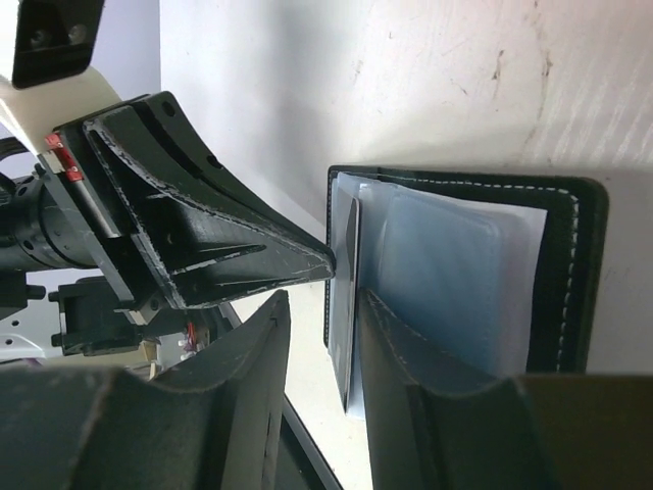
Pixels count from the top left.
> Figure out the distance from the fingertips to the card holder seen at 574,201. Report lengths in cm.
About 8.6 centimeters
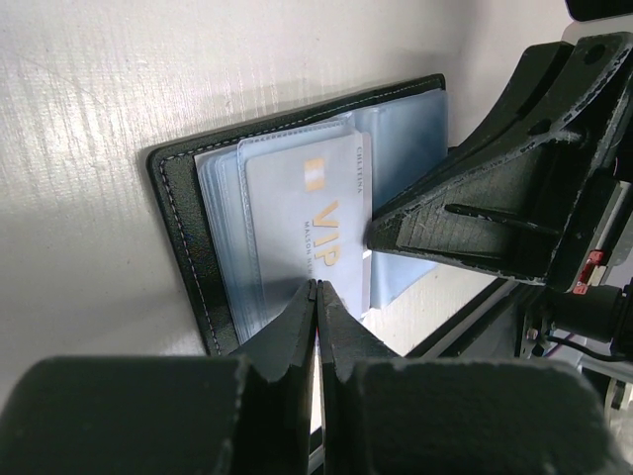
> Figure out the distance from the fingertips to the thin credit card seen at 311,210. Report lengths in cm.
About 3.0 centimeters
